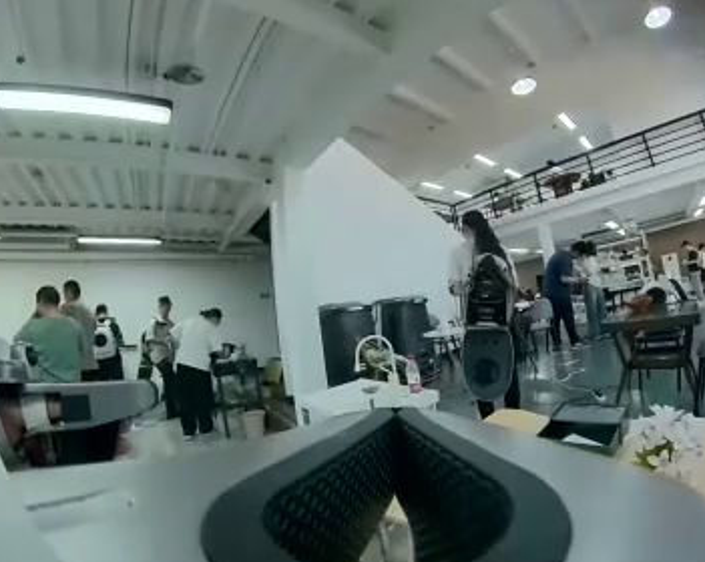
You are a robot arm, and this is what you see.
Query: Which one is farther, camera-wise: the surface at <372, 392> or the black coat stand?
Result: Black coat stand not found.
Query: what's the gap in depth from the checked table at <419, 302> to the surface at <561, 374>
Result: Checked table not found.
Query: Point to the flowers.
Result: <653, 442>
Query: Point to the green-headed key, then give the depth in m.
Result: No green-headed key in this image.
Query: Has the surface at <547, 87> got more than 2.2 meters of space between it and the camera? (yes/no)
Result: Yes.
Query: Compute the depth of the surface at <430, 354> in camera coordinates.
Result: 3.50 meters.
